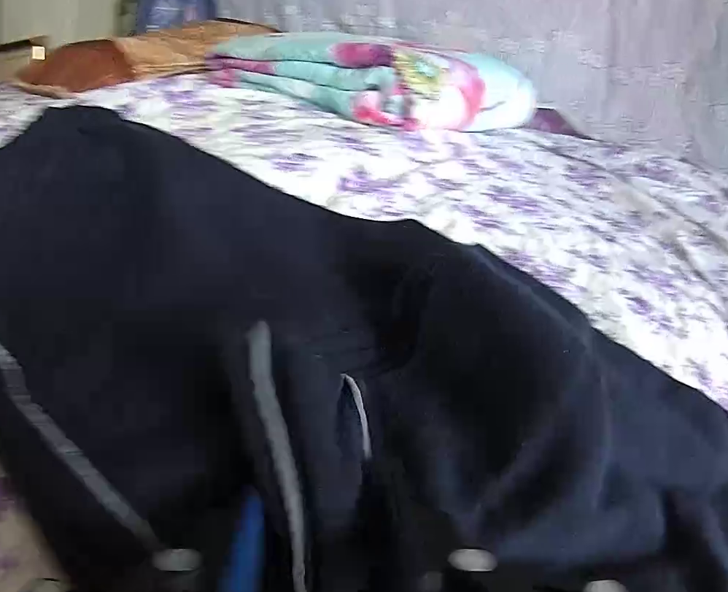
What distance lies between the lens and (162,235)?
191 mm

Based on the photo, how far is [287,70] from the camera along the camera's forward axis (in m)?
0.596

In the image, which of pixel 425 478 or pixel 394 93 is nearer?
pixel 425 478

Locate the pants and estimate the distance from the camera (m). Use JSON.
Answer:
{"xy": [148, 275], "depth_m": 0.174}

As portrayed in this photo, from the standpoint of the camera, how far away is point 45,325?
0.466 feet

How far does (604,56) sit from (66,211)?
86.1 cm

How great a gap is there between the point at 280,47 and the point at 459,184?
0.378 metres

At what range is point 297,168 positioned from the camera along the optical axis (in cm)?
34.1

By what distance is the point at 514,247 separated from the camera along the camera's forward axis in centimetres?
32.3

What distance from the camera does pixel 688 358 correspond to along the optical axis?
246 mm

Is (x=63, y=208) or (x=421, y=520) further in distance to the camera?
(x=63, y=208)

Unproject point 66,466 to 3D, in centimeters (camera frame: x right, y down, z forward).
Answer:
(-8.7, 4.7, 10.3)

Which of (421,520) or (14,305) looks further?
(14,305)

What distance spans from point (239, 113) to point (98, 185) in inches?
12.65

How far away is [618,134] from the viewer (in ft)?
2.303

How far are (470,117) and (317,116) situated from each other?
0.760 ft

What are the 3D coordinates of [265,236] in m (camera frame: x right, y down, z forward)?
(-0.047, -0.029, 0.213)

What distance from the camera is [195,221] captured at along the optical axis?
0.203 m
